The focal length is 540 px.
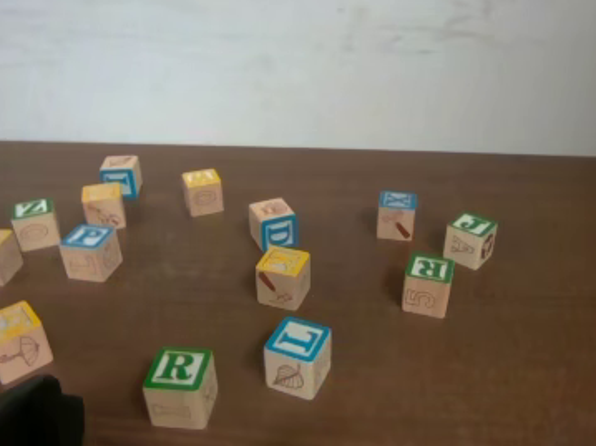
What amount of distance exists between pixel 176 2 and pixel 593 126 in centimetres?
49.8

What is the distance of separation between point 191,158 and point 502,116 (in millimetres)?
367

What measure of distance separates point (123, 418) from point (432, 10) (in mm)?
488

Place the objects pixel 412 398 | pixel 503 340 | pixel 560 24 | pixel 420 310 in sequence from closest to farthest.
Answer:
1. pixel 412 398
2. pixel 503 340
3. pixel 420 310
4. pixel 560 24

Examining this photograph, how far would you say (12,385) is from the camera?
339 millimetres

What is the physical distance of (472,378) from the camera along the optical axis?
0.33 metres

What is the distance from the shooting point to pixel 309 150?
655 millimetres

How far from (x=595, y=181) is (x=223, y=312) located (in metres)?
0.43

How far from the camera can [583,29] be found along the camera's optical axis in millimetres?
561

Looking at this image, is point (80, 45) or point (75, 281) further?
point (80, 45)

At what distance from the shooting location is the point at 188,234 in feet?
1.60

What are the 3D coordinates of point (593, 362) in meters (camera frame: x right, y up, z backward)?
(0.192, -0.091, -0.339)

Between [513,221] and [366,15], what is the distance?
0.27 m

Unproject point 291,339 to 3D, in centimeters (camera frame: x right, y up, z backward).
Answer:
(-0.3, -6.8, -32.0)

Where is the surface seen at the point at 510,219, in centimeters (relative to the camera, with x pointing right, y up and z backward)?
(20.2, 0.3, -49.9)

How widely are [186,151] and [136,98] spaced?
83 mm

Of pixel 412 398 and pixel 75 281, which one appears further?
pixel 75 281

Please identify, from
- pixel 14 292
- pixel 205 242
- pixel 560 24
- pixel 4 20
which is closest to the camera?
pixel 14 292

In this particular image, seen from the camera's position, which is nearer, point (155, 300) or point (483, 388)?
point (483, 388)

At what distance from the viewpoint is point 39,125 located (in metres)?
0.67

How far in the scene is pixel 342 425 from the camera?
0.30 meters

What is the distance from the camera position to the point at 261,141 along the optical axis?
0.66 m

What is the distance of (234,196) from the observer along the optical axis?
550 mm
